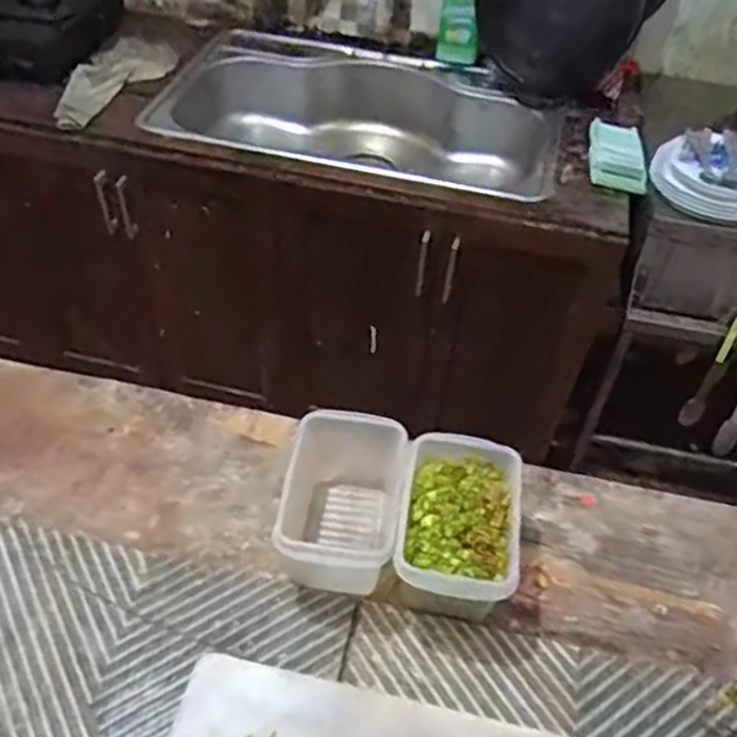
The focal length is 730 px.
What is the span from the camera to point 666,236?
1321mm

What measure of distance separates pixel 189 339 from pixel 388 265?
557mm

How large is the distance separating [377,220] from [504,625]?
94.0 cm

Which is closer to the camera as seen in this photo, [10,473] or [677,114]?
[10,473]

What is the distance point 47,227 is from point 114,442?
42.09 inches

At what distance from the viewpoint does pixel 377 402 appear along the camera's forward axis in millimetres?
1659

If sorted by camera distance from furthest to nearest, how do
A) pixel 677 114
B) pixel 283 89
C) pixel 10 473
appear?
pixel 283 89 > pixel 677 114 > pixel 10 473

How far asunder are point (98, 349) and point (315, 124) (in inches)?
31.08

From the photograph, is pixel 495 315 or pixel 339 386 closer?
pixel 495 315

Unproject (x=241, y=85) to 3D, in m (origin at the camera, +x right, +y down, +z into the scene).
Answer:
(-0.306, -0.682, 1.750)

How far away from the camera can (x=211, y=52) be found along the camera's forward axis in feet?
5.565

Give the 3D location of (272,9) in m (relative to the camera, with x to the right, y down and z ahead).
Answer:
(-0.236, -0.879, 1.775)

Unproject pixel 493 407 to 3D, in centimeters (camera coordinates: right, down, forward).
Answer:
(26.6, 8.3, 155.0)

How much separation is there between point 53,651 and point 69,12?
1562 millimetres

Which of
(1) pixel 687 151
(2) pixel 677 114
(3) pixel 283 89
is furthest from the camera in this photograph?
(3) pixel 283 89

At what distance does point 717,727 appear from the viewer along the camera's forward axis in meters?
0.611

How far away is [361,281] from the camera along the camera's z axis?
60.88 inches

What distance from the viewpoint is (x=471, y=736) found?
0.586 metres

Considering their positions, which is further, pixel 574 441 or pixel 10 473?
pixel 574 441

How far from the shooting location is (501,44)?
1543 millimetres

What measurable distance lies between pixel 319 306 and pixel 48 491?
926 mm

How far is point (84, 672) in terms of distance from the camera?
625 millimetres

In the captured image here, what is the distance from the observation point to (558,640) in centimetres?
66.3
